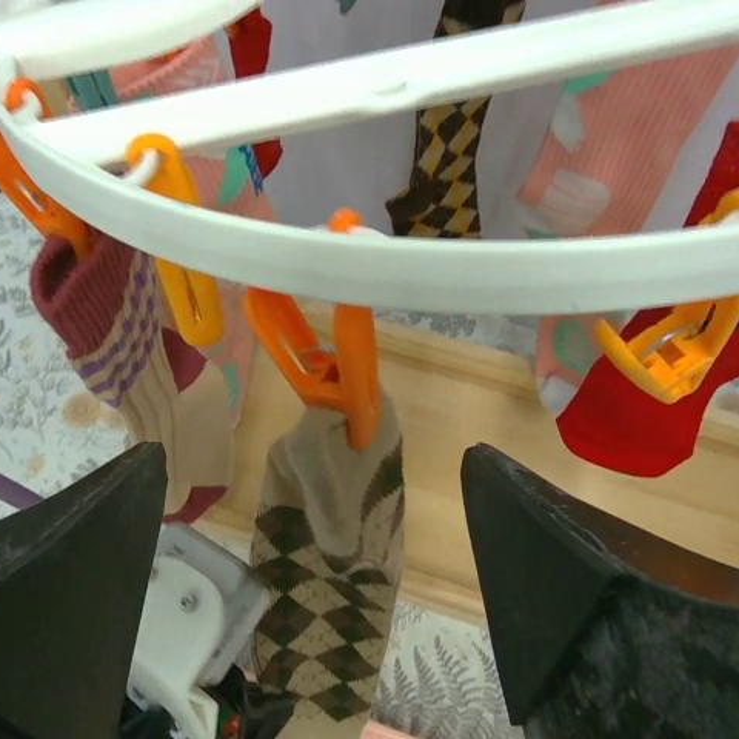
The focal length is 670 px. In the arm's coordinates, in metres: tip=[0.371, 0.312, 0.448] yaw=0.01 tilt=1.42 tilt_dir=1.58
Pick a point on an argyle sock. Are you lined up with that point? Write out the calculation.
Argyle sock: at (334, 599)
Where the gripper would land if lowered vertically: (328, 637)
Gap right in the image ≈ 0.003 m
Gap up in the image ≈ 0.014 m
Image right, in the arm's axes = (cos(yaw), sin(yaw)) = (cos(0.01), sin(0.01)) = (1.000, 0.010)
Image up, in the arm's axes = (-sin(yaw), cos(yaw)) = (-0.010, 1.000)
Move = gap right × image right + gap up × image up = 0.003 × (1.000, 0.010) + 0.014 × (-0.010, 1.000) = (0.003, 0.014) m
Target = tip + move = (0.371, 0.312) + (0.003, 0.014) = (0.374, 0.326) m
Distance to move = √(0.003² + 0.014²) = 0.014 m
Lined up (within 0.02 m)? 0.014 < 0.02, so yes
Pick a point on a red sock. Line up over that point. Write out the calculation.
Red sock: at (253, 39)
Where the gripper would land if lowered vertically: (328, 637)
Gap right in the image ≈ -0.033 m
Gap up in the image ≈ 0.270 m
Image right, in the arm's axes = (cos(yaw), sin(yaw)) = (cos(0.01), sin(0.01)) = (1.000, 0.010)
Image up, in the arm's axes = (-sin(yaw), cos(yaw)) = (-0.010, 1.000)
Move = gap right × image right + gap up × image up = -0.033 × (1.000, 0.010) + 0.270 × (-0.010, 1.000) = (-0.036, 0.270) m
Target = tip + move = (0.371, 0.312) + (-0.036, 0.270) = (0.335, 0.582) m
Distance to move = √((-0.036)² + 0.270²) = 0.272 m
Lined up before the move (within 0.02 m)? 0.272 ≥ 0.02, so no
